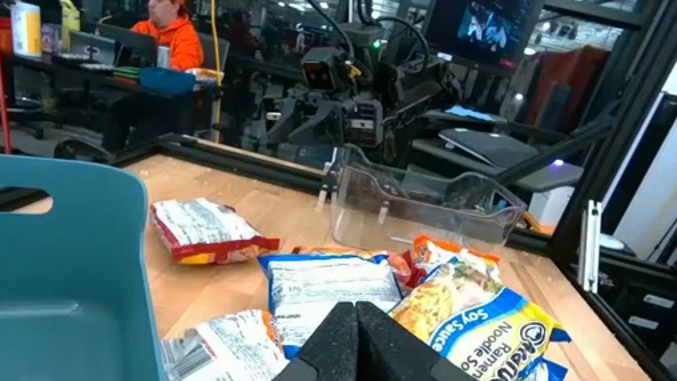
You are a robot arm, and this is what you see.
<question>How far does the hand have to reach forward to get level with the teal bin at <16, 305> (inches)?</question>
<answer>7.6 inches</answer>
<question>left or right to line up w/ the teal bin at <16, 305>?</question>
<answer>Left</answer>
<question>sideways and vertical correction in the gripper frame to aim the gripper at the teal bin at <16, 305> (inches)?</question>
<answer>Left 9.3 inches, down 4.0 inches</answer>
